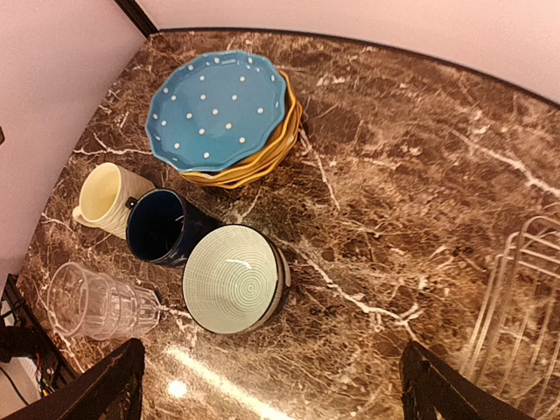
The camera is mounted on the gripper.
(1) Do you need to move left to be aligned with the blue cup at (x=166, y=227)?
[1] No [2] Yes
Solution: 2
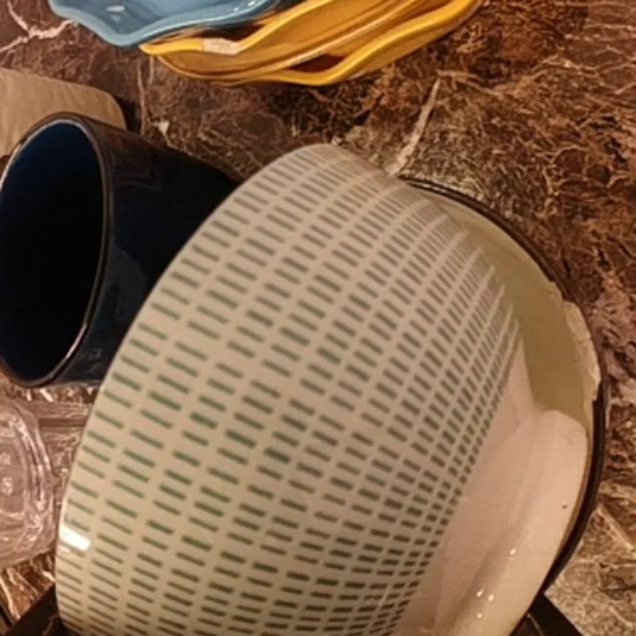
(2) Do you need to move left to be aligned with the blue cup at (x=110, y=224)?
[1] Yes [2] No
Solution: 1
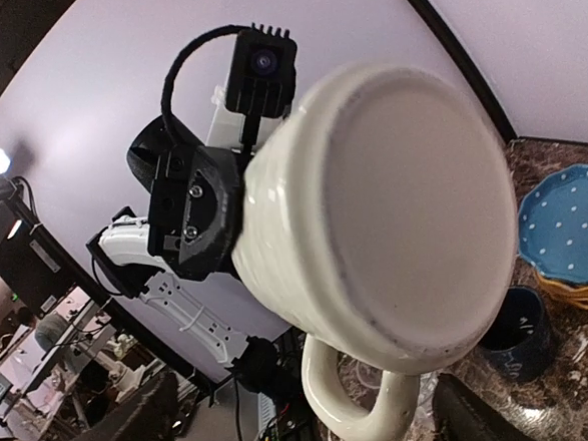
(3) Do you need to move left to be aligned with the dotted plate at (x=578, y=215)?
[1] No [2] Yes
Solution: 1
